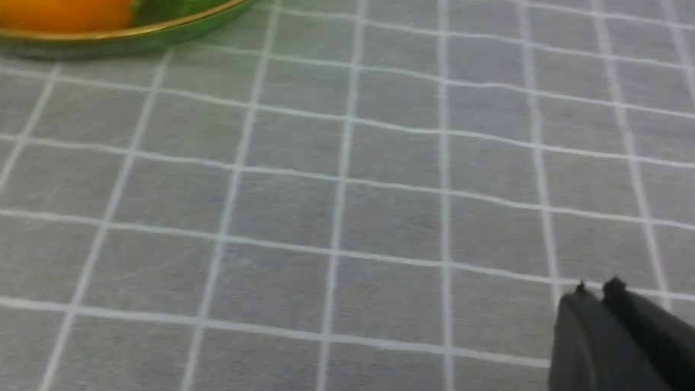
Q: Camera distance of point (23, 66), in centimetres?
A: I'd estimate 33.5 cm.
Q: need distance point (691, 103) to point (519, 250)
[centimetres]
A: My estimate is 15.4 cm.
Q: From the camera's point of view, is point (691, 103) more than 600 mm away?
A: No
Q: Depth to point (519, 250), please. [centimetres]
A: Depth: 30.6 cm.
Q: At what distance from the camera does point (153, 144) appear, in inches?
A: Estimated at 12.4 in.
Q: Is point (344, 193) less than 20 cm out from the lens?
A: No
